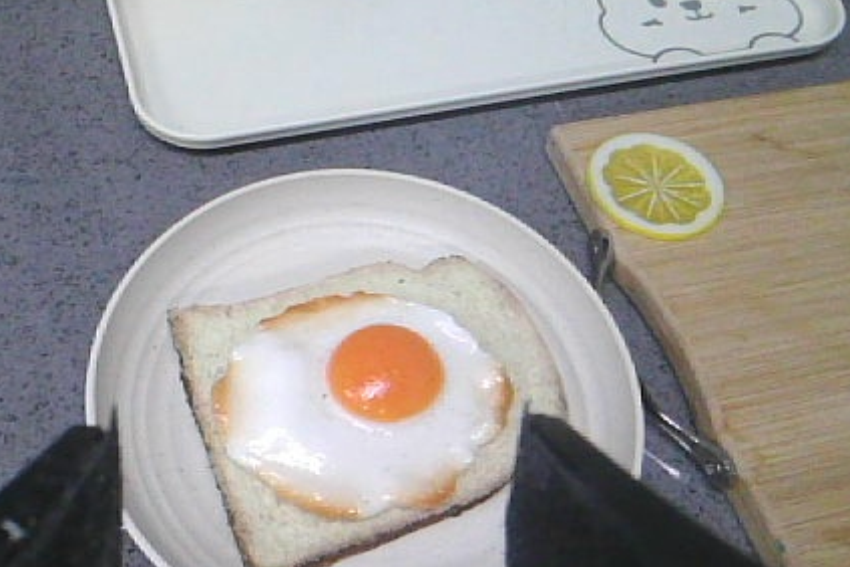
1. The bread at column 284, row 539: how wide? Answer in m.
About 0.132m
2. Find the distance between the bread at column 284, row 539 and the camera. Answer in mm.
About 323mm
